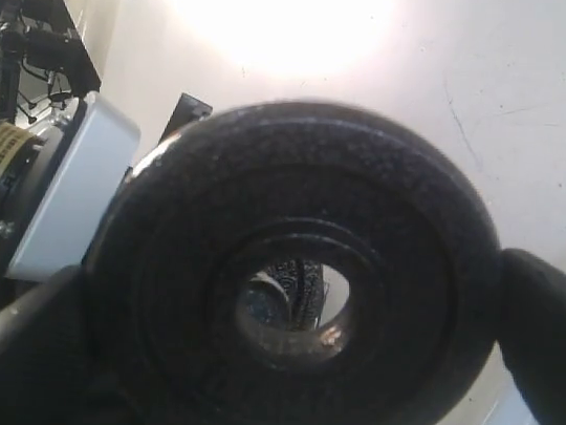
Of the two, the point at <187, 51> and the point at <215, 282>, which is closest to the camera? The point at <215, 282>
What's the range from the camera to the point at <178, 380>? 10.3 cm
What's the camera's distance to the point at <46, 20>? 172.5 cm
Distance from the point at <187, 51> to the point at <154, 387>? 55.6 cm
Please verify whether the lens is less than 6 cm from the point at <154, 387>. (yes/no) No
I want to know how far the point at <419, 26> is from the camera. 27.8 cm
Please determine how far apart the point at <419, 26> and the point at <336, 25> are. 8.2 cm
